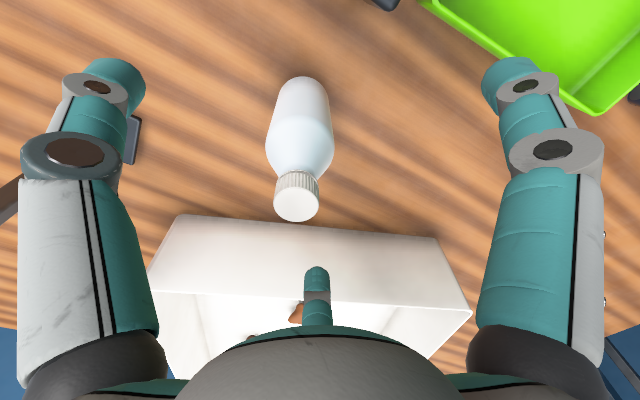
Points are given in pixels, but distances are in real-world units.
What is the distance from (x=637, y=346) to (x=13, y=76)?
6.857 feet

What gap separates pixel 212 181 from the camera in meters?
0.368

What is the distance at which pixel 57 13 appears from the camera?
0.809 ft

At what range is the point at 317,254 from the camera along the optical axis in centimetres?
37.8

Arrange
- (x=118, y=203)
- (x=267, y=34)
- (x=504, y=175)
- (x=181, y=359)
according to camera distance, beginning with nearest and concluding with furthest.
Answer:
(x=118, y=203)
(x=267, y=34)
(x=504, y=175)
(x=181, y=359)

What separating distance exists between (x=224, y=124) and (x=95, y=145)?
25.0 centimetres

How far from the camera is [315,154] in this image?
188mm

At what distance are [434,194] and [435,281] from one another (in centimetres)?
12.2

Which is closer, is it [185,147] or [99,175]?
[99,175]

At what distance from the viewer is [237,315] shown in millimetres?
587

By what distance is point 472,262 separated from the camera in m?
0.495

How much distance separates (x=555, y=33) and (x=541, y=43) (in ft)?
0.041

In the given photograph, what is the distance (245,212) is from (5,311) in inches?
23.92

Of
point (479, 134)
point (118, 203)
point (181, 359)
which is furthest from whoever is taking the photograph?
point (181, 359)

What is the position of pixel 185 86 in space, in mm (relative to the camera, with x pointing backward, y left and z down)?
(-289, 144, -122)

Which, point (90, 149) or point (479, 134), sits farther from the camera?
point (479, 134)

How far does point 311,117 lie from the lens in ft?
0.663

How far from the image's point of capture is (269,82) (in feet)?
0.947

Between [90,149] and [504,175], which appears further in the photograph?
[504,175]

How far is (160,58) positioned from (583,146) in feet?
1.087

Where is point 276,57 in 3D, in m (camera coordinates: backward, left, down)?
(-0.274, 0.044, -0.145)

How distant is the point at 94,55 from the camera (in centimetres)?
26.9

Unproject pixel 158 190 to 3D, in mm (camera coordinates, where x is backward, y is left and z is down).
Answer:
(-376, 225, -13)
